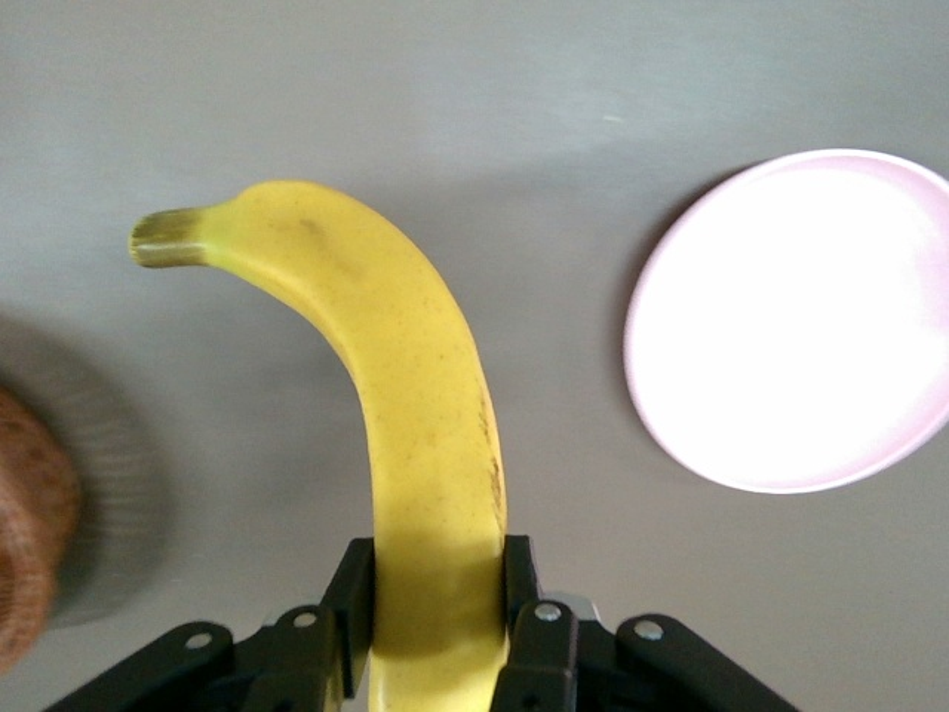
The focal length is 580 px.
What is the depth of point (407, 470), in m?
0.140
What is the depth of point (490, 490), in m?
0.143
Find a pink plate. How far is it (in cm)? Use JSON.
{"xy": [786, 349], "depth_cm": 33.4}
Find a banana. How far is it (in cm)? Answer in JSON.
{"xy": [301, 241], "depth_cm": 15.2}
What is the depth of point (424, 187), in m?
0.323
